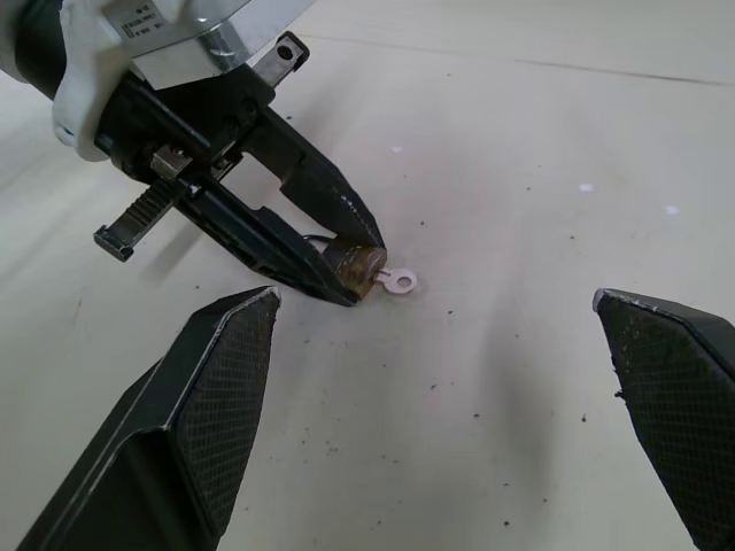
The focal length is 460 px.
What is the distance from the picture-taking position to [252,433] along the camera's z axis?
3.26 inches

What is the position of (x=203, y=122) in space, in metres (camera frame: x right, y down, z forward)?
(-0.050, -0.049, 0.143)

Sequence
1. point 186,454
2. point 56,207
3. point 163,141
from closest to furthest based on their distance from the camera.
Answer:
point 186,454 → point 163,141 → point 56,207

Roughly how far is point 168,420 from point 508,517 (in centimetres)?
10.3

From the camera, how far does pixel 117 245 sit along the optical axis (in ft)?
0.477

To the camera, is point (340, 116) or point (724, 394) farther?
point (340, 116)

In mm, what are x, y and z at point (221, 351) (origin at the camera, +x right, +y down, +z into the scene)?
(-22, 12, 72)

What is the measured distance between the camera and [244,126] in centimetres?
15.2

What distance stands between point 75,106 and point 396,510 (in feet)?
0.485

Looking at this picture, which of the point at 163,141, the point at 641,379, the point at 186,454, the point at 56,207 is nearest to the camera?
the point at 186,454

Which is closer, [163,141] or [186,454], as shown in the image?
[186,454]

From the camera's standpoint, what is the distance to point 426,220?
190 millimetres

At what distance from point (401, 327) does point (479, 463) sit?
51mm

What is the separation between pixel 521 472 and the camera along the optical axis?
12.9 centimetres

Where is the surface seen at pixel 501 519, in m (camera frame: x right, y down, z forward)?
(0.038, 0.067, 0.123)

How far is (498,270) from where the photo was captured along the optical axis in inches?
6.81

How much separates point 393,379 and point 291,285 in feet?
0.166

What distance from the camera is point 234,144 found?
15.7 cm

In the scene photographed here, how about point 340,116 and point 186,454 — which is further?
point 340,116

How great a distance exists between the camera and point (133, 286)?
0.181m

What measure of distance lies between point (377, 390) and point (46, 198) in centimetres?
19.5

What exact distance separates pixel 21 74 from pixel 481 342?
174 mm

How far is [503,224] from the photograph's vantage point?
18.8cm
